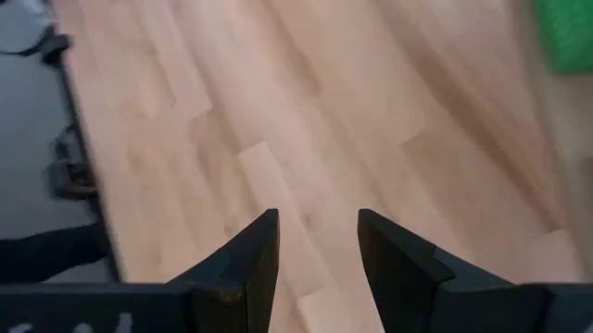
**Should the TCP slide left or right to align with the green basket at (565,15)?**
Right.

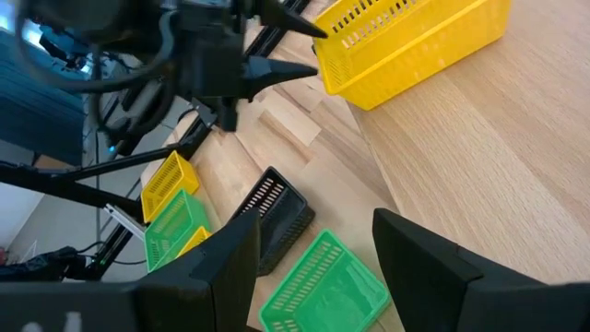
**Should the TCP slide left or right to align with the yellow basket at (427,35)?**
Right.

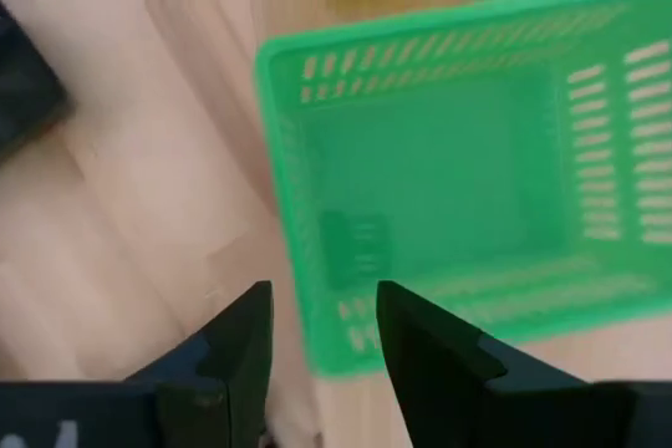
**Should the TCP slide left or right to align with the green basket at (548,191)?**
Right.

